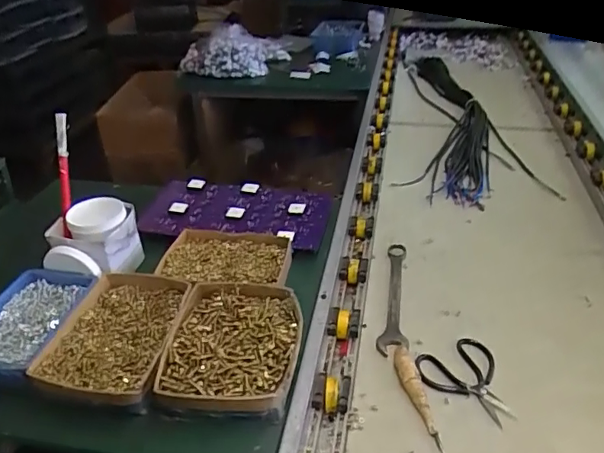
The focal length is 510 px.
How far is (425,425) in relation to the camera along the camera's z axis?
0.744 m

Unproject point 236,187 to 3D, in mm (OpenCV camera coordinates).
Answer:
(-145, -86, 1144)

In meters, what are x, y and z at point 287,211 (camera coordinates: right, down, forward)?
(-0.031, -0.031, 1.066)

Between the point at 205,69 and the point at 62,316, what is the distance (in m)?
1.383

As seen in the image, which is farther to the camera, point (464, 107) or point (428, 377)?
point (464, 107)

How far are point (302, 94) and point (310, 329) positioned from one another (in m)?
1.349

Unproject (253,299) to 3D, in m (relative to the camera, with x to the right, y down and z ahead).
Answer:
(-0.076, 0.114, 0.805)

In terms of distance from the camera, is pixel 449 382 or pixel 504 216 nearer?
pixel 449 382

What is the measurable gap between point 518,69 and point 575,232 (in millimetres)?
1450

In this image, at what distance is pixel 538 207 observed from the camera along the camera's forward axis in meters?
1.272

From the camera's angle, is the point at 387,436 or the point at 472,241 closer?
the point at 387,436

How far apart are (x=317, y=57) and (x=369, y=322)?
185.0 centimetres

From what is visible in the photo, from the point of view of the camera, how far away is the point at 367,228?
1.110 m

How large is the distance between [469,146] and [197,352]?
3.930 ft

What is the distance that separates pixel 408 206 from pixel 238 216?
46.7 cm

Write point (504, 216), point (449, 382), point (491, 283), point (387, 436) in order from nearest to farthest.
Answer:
point (387, 436)
point (449, 382)
point (491, 283)
point (504, 216)

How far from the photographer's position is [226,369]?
69.1cm

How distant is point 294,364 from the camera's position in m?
0.700

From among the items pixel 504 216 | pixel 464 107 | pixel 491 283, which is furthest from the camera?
pixel 464 107

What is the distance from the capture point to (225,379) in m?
0.675

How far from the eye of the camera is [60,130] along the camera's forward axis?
0.861 metres

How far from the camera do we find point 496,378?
82.4 centimetres

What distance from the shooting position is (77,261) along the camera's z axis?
2.760 ft
